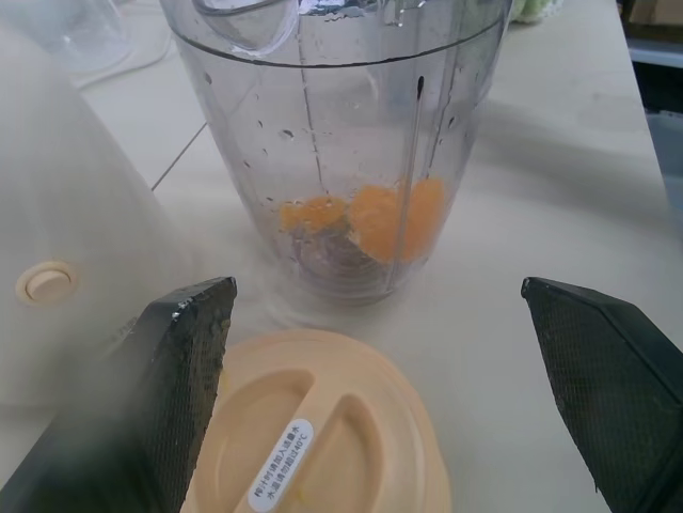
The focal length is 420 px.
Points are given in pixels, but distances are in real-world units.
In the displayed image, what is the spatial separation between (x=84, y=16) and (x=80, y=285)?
435 mm

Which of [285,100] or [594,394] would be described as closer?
[594,394]

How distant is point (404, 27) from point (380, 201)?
72 mm

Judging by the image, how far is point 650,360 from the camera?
6.1cm

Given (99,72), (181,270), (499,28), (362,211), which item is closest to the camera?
(499,28)

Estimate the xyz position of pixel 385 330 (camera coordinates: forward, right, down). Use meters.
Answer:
(0.235, 0.027, 0.041)

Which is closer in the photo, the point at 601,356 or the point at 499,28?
the point at 601,356

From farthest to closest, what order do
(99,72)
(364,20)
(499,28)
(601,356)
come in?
1. (99,72)
2. (499,28)
3. (364,20)
4. (601,356)

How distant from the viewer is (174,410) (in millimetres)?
65

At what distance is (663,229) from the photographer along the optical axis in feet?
0.895

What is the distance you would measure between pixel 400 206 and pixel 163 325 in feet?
0.425

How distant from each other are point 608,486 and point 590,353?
0.86 inches

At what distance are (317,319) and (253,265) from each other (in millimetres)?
60

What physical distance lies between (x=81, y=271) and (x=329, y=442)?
0.134 meters

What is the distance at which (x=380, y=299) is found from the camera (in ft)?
0.814

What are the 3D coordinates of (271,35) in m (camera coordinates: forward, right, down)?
(0.110, -0.018, -0.059)

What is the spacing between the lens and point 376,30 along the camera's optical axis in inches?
4.36

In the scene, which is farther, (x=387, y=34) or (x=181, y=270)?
(x=181, y=270)

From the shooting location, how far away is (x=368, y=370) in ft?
0.661

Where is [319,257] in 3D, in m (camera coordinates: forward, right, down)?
(0.203, -0.009, 0.000)

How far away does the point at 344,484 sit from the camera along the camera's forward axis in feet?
0.570

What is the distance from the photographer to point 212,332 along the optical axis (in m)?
0.085

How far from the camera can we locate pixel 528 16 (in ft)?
1.562
